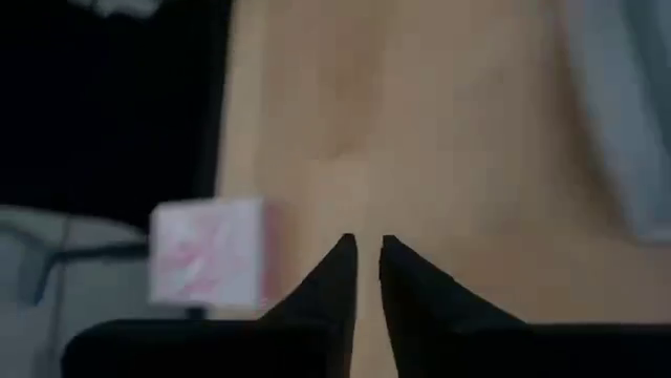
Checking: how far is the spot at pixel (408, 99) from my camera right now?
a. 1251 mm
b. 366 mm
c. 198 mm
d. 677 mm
c
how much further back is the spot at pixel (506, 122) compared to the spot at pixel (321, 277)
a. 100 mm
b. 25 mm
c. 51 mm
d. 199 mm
a
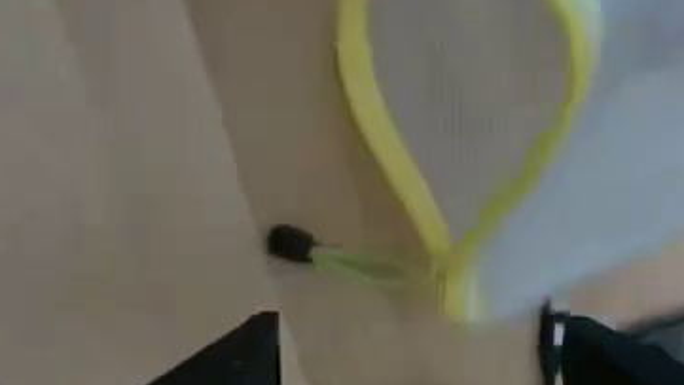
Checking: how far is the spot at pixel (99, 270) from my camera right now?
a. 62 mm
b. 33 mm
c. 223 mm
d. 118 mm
c
